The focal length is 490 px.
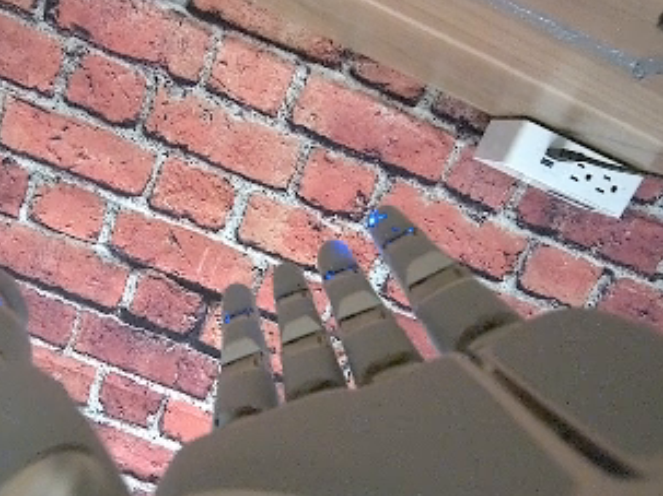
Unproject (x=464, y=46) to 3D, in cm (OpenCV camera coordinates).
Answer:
(9.4, -13.9, 41.2)

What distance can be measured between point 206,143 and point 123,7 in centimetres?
15.8

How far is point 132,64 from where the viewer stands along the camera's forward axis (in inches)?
20.40

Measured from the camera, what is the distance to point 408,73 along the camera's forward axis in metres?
0.57

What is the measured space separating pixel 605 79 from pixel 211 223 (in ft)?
1.24

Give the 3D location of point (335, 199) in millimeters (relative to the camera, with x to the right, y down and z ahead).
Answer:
(0, -51, 595)

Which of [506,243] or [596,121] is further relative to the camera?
[506,243]

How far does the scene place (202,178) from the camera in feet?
1.83

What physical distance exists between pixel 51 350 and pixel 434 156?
20.43 inches

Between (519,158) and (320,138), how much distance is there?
7.94 inches

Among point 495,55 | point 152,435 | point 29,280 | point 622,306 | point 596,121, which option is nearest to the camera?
point 495,55

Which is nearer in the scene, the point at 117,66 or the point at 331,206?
the point at 117,66

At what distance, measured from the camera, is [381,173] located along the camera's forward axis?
1.977ft

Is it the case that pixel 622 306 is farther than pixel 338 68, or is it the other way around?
pixel 622 306

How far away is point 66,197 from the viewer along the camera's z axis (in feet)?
1.72

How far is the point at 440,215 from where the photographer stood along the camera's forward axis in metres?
0.62

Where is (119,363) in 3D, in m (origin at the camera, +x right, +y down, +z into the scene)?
(-0.274, 0.138, 0.579)

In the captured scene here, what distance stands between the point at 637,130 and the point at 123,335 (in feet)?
1.77

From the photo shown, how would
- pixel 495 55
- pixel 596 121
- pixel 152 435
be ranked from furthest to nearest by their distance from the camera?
pixel 152 435 → pixel 596 121 → pixel 495 55

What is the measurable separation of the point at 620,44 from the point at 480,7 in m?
0.08

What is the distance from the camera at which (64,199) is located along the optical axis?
1.724 ft

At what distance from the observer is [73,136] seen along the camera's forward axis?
515 millimetres

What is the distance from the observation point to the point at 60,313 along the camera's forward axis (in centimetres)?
55.1
